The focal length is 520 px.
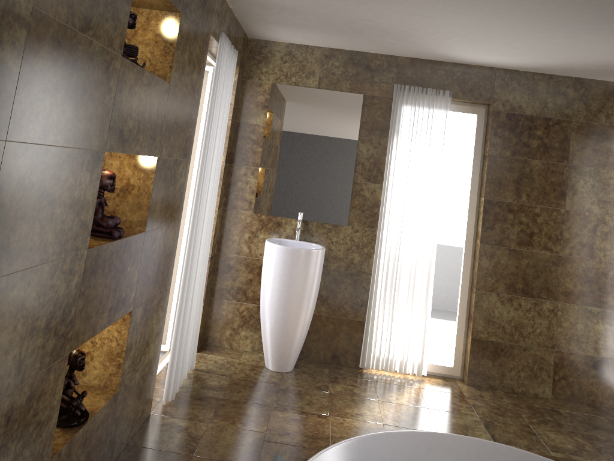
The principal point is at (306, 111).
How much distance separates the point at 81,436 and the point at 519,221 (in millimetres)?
3329

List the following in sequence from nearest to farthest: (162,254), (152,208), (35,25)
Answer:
(35,25) → (152,208) → (162,254)

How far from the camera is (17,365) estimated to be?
4.93 feet

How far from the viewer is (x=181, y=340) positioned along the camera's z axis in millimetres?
3118

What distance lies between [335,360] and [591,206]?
7.70 ft

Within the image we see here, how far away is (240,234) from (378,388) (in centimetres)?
151

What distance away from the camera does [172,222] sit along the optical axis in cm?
286

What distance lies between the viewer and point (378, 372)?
4.00 metres

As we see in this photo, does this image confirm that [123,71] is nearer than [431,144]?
Yes

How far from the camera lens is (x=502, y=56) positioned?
3891 mm

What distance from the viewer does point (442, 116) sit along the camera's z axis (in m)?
4.22

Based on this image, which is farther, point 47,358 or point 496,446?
point 496,446

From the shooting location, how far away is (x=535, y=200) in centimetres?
412

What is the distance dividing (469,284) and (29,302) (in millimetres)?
3505

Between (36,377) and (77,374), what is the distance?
0.87 m

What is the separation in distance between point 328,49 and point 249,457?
2885 mm

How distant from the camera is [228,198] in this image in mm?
4229

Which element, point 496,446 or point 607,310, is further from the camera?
point 607,310

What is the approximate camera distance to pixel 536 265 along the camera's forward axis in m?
4.06

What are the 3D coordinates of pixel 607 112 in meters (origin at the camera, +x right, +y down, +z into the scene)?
(2.42, 0.01, 4.17)

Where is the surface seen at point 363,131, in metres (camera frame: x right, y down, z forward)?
(0.46, 0.17, 4.24)

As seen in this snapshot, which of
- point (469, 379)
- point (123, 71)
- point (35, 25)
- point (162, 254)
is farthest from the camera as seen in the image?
point (469, 379)

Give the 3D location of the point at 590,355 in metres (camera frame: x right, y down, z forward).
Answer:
(2.17, 1.87, 3.96)
